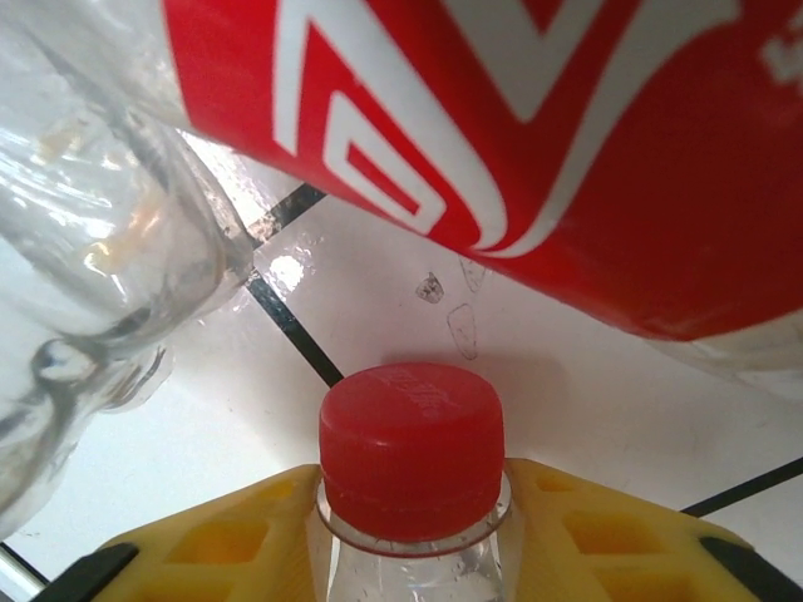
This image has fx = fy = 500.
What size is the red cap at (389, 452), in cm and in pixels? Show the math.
Real size ≈ 2.8 cm
Endpoints: (320, 452), (503, 452)
Size in the image = 503 − 320 = 183 px
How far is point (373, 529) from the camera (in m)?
0.07
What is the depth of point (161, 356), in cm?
10.1
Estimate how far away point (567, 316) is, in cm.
9.2
